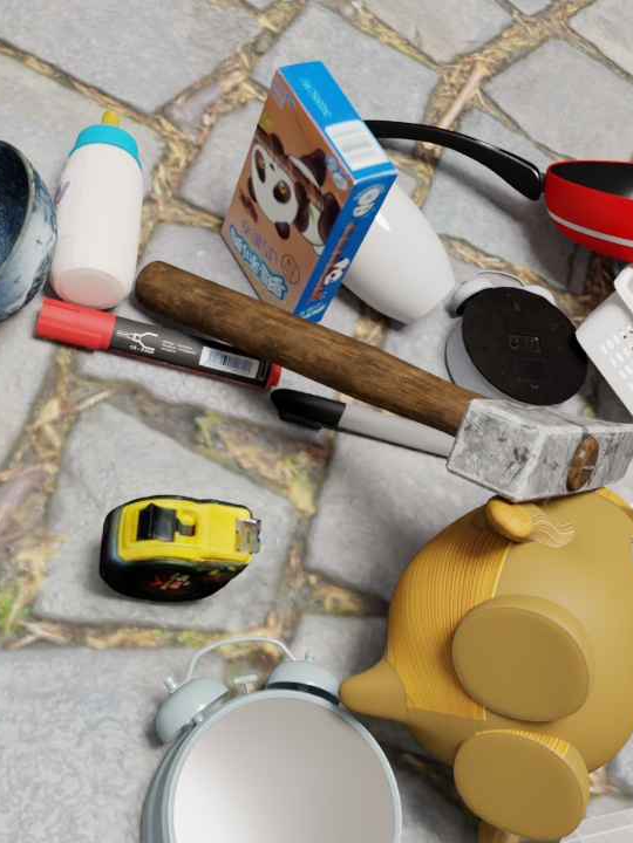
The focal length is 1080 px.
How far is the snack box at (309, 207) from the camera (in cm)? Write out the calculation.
Edges: (339, 85), (263, 301)
Physical size across the line of sight ≈ 13.9 cm
Apparent size = √((339 − 263)² + (301 − 85)²) = 229 px
Depth = focal length × physical size / apparent size = 1080 × 13.9 / 229 = 65.6 cm
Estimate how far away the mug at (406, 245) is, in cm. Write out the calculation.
Edges: (420, 208), (369, 306)
Physical size across the line of sight ≈ 7.5 cm
Apparent size = √((420 − 369)² + (306 − 208)²) = 110 px
Depth = focal length × physical size / apparent size = 1080 × 7.5 / 110 = 73.6 cm
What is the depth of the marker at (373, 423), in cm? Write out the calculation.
Edges: (271, 402), (454, 443)
Physical size across the line of sight ≈ 11.8 cm
Apparent size = √((454 − 271)² + (443 − 402)²) = 188 px
Depth = focal length × physical size / apparent size = 1080 × 11.8 / 188 = 67.8 cm
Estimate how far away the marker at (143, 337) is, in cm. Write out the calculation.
Edges: (37, 316), (280, 374)
Physical size across the line of sight ≈ 15.0 cm
Apparent size = √((280 − 37)² + (374 − 316)²) = 250 px
Depth = focal length × physical size / apparent size = 1080 × 15.0 / 250 = 64.8 cm
